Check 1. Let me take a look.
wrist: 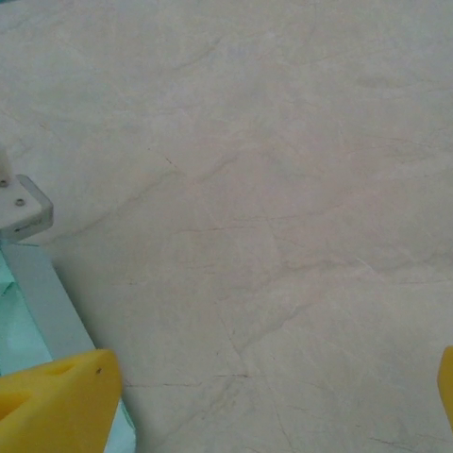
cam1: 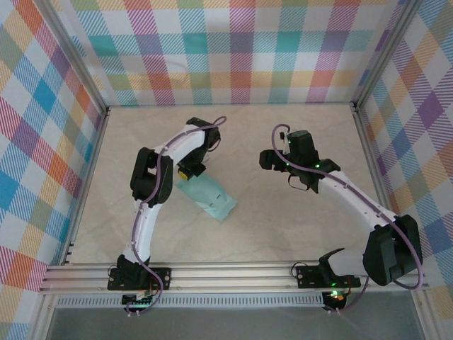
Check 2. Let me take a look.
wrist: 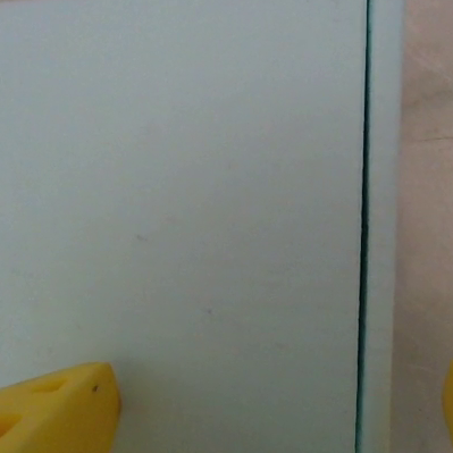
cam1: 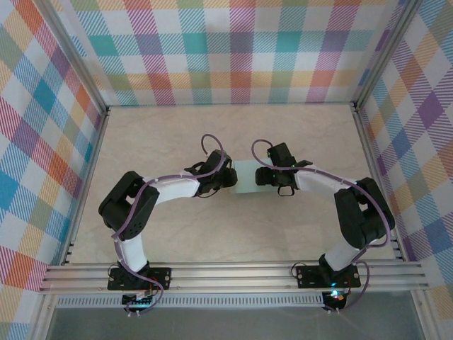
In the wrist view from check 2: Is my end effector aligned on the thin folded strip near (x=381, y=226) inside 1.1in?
no

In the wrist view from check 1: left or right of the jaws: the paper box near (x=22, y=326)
left

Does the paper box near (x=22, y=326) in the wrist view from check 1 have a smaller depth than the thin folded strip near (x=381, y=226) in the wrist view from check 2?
no

